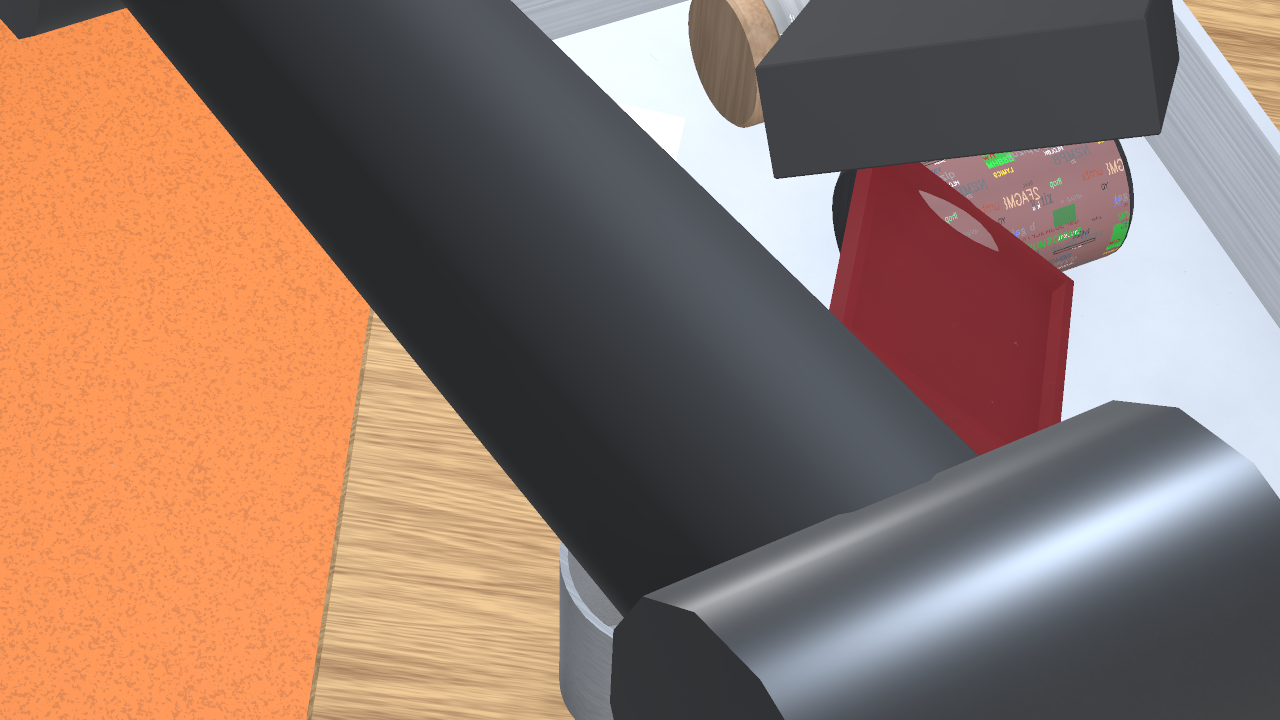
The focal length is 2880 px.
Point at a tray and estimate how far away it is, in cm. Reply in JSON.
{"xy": [954, 308], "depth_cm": 115.0}
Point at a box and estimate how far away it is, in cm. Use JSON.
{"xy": [961, 79], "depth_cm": 110.1}
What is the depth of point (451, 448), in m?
1.17
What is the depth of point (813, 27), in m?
1.17
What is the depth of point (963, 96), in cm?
110.3
